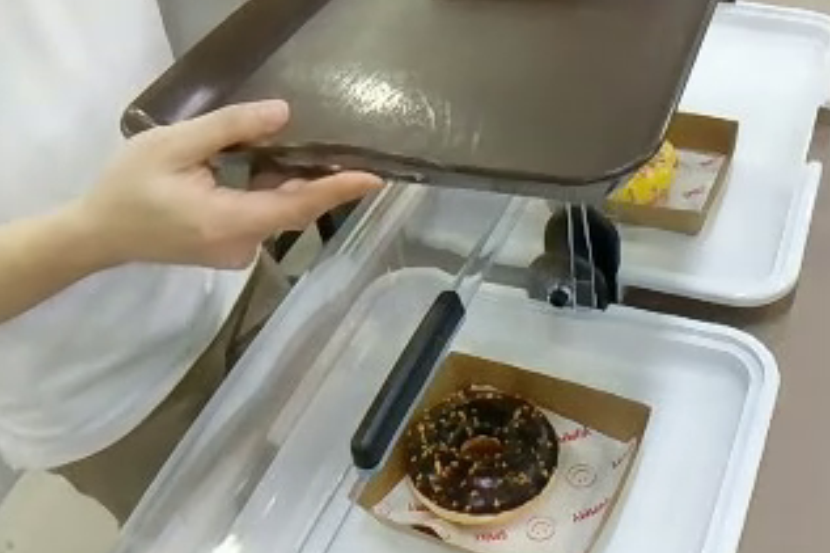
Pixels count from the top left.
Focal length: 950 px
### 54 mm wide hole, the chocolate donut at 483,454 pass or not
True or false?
False.

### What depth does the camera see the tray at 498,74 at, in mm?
Roughly 493 mm.

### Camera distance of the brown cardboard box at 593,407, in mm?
Roughly 595 mm.

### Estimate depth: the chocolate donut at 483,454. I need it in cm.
Roughly 56.2 cm.

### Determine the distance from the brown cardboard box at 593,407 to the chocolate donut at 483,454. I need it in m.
Roughly 0.079 m.

